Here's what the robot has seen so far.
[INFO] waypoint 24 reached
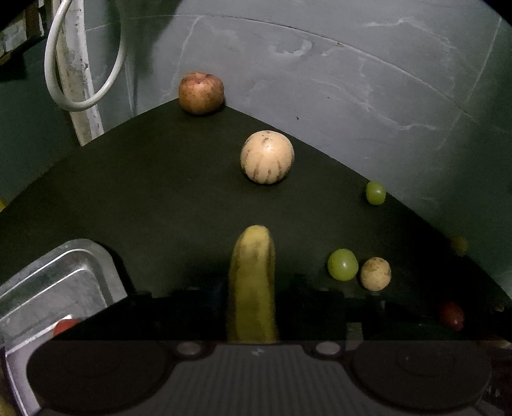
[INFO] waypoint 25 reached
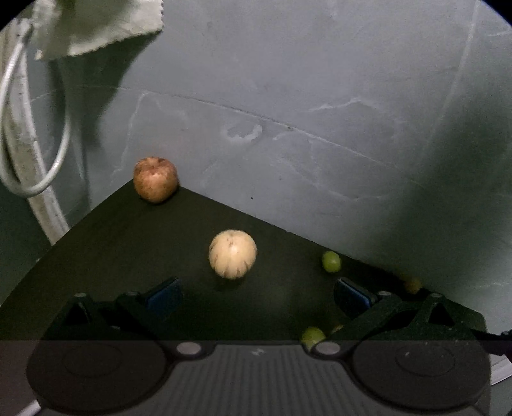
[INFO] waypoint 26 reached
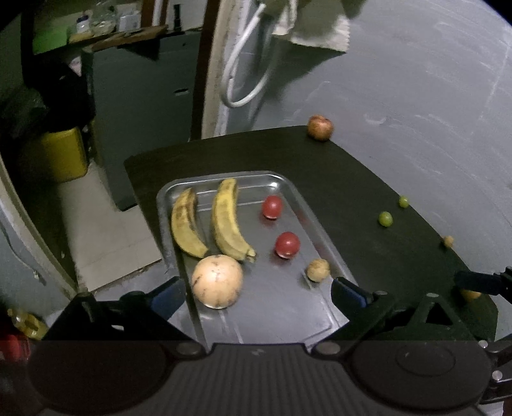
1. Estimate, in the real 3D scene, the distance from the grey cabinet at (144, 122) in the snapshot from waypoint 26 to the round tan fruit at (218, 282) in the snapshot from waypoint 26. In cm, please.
Roughly 99.0cm
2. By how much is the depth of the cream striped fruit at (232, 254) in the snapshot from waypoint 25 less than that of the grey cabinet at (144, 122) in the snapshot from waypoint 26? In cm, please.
68.2cm
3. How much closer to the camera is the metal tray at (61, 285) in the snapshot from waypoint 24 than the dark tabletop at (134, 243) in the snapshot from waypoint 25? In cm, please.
12.2cm
